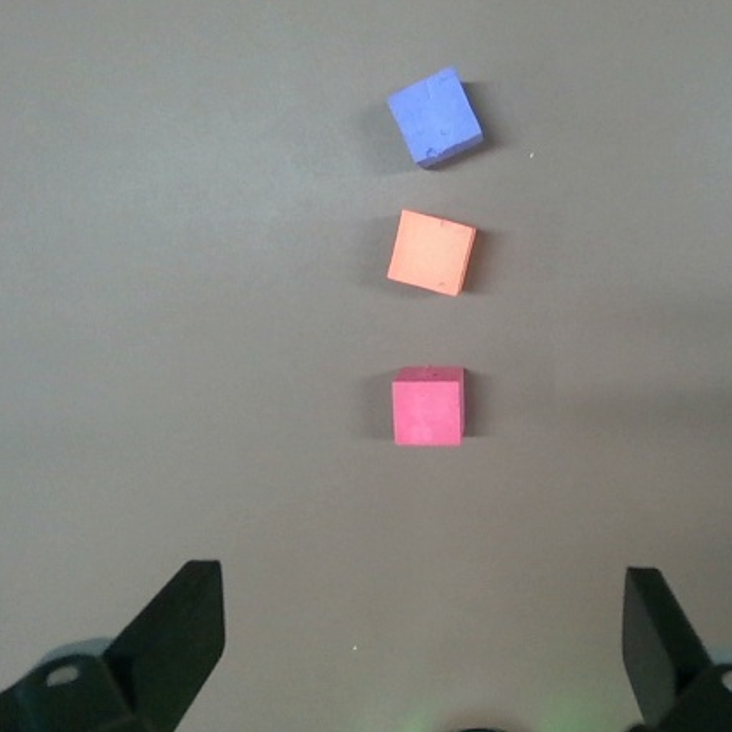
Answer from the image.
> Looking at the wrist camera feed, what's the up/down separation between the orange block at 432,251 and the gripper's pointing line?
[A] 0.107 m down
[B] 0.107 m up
B
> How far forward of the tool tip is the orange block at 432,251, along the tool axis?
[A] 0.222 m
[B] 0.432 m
B
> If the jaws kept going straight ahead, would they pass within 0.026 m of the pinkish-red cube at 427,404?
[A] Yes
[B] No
B
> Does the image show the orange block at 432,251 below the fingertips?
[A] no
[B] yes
A
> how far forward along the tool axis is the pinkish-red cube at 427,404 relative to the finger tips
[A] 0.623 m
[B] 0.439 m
B
